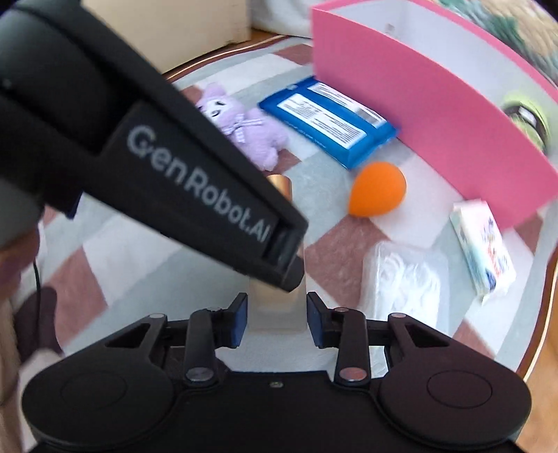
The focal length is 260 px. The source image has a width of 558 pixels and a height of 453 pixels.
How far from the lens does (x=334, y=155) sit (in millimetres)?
218

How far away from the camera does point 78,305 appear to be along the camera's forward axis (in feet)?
0.547

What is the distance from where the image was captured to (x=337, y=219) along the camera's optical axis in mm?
199

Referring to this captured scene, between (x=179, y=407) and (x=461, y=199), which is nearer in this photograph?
(x=179, y=407)

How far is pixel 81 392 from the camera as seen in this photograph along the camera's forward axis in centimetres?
4.0

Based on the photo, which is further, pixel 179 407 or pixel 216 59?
pixel 216 59

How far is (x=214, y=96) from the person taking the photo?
0.708 ft

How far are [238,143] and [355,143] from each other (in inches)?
3.95

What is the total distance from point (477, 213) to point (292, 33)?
404 mm

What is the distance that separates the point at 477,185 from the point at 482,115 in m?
0.074

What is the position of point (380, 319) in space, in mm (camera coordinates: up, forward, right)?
(-47, 141, 62)

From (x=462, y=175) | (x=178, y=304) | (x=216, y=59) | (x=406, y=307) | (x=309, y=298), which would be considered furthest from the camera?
(x=216, y=59)

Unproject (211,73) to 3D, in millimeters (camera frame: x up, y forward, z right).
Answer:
(228, 294, -88)

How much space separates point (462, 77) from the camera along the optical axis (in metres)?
0.250

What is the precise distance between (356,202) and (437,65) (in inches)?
5.22

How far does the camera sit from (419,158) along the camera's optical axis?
228mm

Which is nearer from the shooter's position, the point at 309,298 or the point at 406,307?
the point at 309,298

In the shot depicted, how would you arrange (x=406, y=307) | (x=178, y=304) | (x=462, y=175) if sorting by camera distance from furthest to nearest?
(x=462, y=175)
(x=178, y=304)
(x=406, y=307)

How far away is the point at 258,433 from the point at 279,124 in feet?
0.830

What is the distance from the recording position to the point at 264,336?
6.42 inches

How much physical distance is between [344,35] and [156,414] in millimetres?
282

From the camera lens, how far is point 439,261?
15.7 cm

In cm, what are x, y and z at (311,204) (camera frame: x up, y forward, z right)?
(2.8, 20.4, 2.8)
